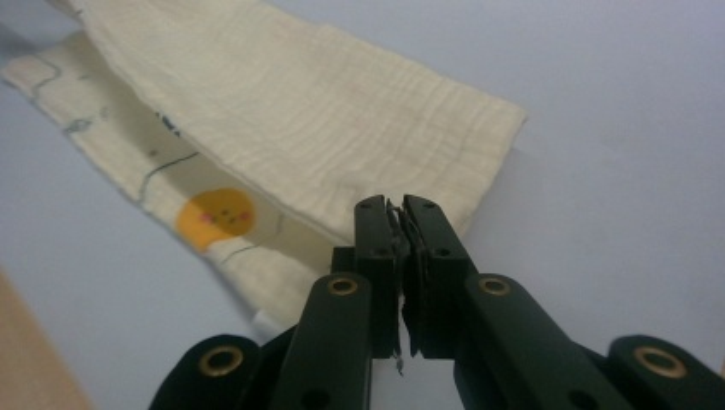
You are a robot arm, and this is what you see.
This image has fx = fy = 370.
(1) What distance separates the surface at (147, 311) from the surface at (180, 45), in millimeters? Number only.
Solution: 167
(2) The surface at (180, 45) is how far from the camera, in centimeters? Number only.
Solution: 23
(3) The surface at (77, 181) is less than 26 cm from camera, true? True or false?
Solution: true
